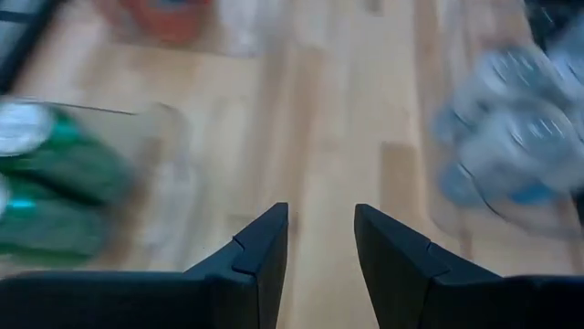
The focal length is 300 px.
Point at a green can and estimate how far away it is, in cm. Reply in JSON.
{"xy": [51, 152], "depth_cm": 23.2}
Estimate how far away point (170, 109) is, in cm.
38.8
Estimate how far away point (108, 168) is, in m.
0.298
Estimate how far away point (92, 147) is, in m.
0.274
